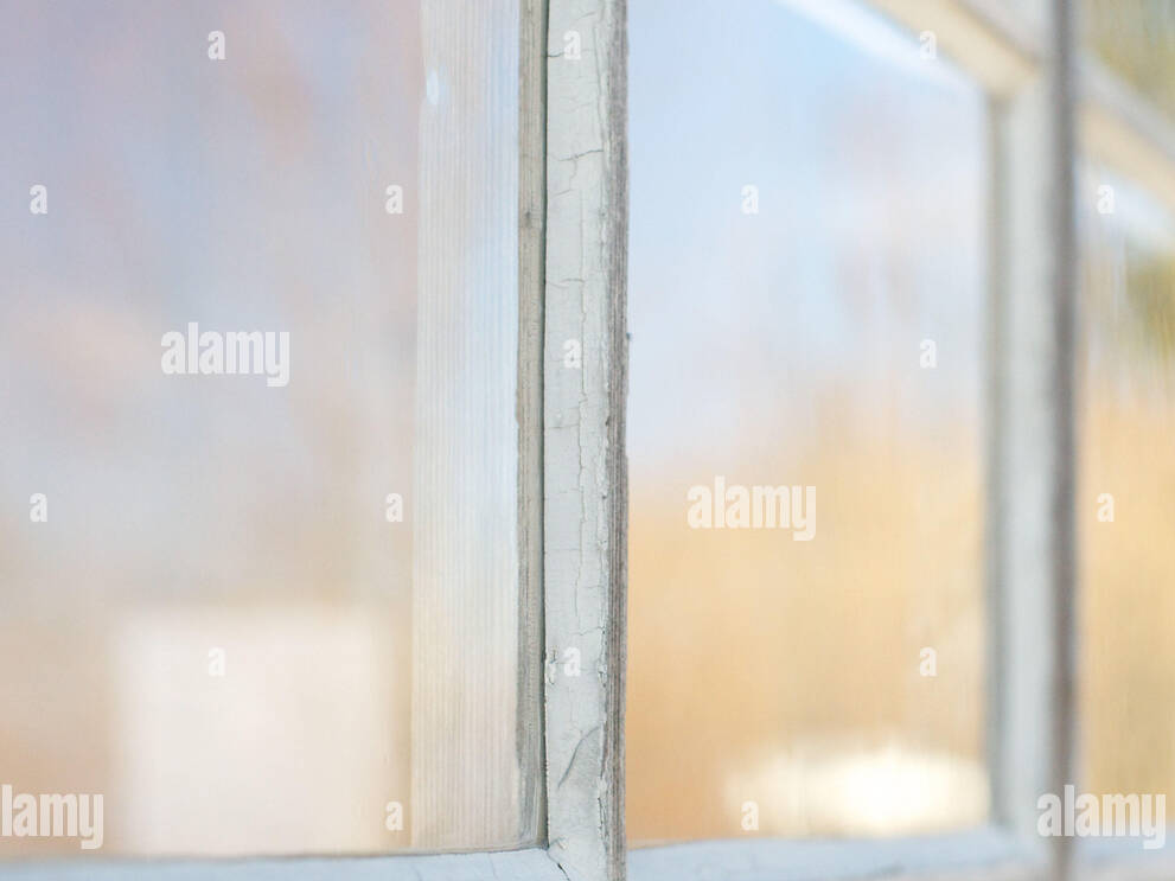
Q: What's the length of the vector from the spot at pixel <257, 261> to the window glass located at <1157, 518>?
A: Estimated: 0.68 m.
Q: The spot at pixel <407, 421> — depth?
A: Somewhere near 0.95 m.
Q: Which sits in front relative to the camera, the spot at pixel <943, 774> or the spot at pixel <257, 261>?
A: It's the spot at pixel <257, 261>.
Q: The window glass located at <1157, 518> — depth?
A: Depth: 1.43 m.
